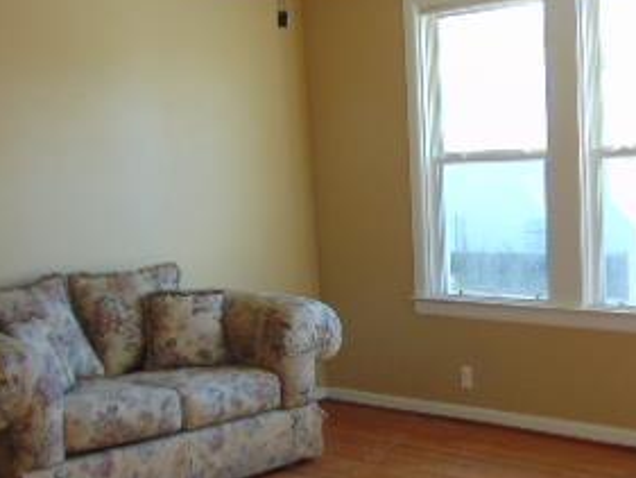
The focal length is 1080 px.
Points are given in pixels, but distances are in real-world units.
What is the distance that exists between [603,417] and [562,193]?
1146 millimetres

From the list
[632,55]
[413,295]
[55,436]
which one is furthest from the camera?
[413,295]

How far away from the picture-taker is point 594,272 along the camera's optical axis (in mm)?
5310

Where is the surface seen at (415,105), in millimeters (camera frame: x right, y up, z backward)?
(547, 739, -6089)

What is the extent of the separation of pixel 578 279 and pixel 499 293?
0.60 meters

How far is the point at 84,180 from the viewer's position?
5.72m

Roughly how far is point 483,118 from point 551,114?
20.3 inches

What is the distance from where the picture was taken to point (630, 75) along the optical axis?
5.12 meters

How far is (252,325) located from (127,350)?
612mm

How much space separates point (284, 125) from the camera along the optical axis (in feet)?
21.7

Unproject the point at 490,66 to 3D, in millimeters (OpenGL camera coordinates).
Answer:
(915, 906, -5772)

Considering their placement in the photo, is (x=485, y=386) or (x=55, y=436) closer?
(x=55, y=436)

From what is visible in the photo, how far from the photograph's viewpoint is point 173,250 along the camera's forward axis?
20.0 feet

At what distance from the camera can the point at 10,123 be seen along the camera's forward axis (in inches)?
214

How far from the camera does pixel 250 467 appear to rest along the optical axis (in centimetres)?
495

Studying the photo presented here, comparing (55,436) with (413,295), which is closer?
(55,436)

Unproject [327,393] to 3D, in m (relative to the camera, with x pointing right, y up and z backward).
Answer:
(0.06, -0.97, -6.75)

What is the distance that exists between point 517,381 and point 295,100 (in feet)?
7.32

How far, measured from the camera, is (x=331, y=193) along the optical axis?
6661 millimetres

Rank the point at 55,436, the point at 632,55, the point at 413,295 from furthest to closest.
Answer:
the point at 413,295 → the point at 632,55 → the point at 55,436

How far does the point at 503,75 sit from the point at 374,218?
1199 millimetres

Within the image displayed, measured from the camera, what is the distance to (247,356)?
207 inches

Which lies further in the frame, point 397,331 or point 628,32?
point 397,331
